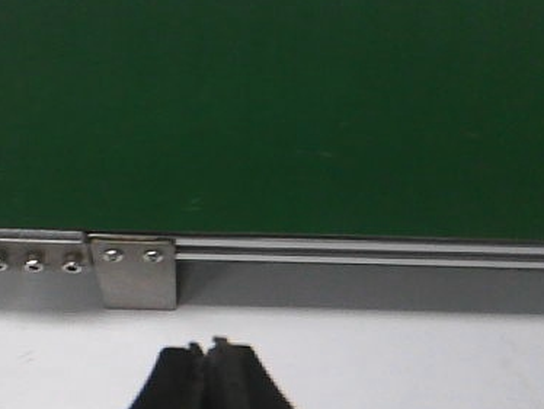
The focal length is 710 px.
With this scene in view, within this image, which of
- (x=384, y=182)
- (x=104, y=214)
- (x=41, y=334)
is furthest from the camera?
(x=41, y=334)

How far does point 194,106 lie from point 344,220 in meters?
0.08

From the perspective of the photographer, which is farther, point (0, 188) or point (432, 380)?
point (432, 380)

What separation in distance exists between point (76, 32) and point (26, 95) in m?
0.04

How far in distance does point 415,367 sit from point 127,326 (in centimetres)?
13.3

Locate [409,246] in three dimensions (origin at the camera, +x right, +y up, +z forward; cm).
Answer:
(5.3, -1.7, 28.3)

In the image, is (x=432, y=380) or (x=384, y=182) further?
(x=432, y=380)

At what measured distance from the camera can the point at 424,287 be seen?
352 mm

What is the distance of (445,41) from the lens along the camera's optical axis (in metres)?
0.34

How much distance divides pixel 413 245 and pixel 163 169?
0.10m

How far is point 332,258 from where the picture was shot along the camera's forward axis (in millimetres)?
290

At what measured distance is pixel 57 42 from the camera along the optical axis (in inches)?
12.29

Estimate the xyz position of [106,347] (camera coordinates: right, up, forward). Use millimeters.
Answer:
(-75, -65, 318)

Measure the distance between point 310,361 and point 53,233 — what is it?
0.13 m

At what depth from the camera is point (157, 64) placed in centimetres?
31.2

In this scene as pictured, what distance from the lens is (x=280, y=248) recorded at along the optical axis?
28.3 centimetres

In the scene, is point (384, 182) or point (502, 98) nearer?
point (384, 182)

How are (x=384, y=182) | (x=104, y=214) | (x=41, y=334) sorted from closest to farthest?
(x=104, y=214) → (x=384, y=182) → (x=41, y=334)

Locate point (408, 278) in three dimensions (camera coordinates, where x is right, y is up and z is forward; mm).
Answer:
(66, -36, 354)

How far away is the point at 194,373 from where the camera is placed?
0.357 feet

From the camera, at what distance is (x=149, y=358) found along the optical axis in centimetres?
31.8

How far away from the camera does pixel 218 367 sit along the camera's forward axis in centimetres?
10.9

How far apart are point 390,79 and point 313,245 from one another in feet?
0.29
